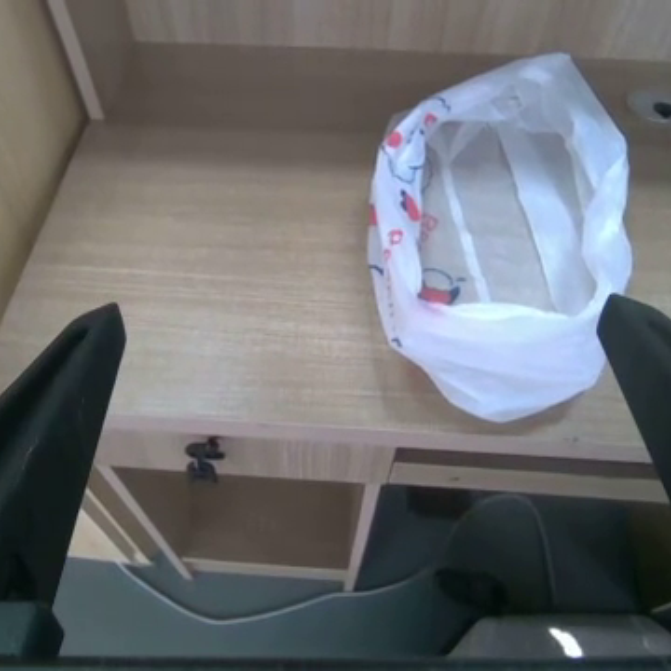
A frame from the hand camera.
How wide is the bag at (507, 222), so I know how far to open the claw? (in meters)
I'd estimate 0.205 m.
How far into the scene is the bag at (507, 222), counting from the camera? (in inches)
Roughly 21.4 in.
